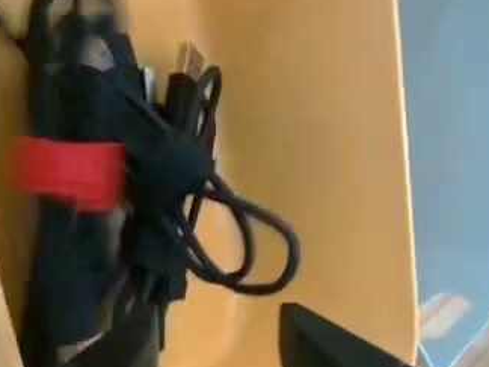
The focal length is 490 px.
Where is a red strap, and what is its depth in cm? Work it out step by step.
Pixel: (86, 171)
Endpoints: (14, 171), (124, 178)
Size in pixels = sqrt((124 - 14)**2 + (178 - 171)**2) = 110 px
True size ~ 3.2 cm
Depth = focal length * true size / size in pixels = 490 * 3.2 / 110 = 14.3 cm
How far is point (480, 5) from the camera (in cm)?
25.0
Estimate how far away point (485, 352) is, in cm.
52.0
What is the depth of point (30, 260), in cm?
16.0
